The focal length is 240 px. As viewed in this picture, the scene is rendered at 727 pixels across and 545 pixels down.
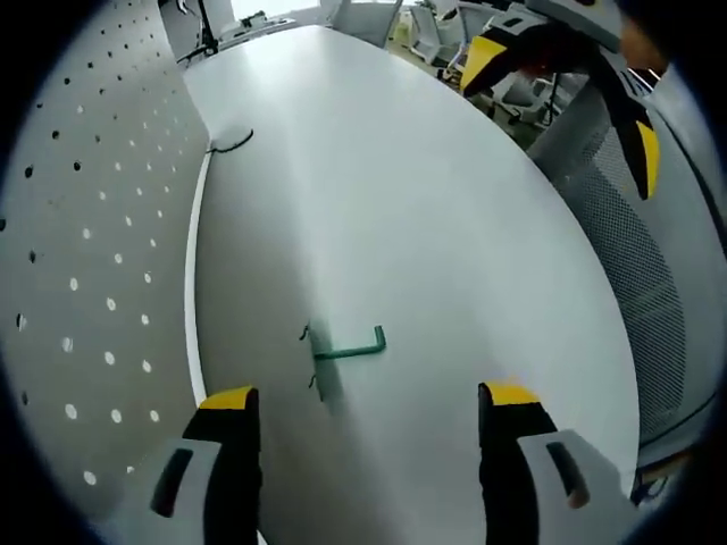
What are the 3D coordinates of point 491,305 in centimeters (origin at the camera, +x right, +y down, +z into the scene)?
(8.2, 1.9, 14.2)

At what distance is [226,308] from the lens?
0.464 feet

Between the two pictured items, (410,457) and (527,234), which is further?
(527,234)

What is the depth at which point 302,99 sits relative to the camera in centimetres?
25.5

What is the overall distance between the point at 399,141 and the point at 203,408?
251 mm

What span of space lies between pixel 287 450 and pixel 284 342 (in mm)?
67

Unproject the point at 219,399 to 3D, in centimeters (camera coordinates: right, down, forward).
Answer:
(-6.3, 5.2, 8.0)

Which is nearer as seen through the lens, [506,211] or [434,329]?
[434,329]

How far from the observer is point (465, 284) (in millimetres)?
148

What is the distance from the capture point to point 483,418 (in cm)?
8.1

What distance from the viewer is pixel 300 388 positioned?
123 mm

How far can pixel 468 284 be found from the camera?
0.148 m

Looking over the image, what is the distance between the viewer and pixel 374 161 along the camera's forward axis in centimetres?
19.3

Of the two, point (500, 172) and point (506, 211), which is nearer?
point (506, 211)

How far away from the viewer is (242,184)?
0.614 ft

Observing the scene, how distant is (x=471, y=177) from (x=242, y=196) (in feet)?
0.667

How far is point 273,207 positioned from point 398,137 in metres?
0.139

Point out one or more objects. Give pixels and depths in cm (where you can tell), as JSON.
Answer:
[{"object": "pegboard", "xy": [91, 250]}, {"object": "green hook", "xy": [350, 353], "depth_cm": 13.1}, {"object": "white table", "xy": [454, 227], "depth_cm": 16.5}]
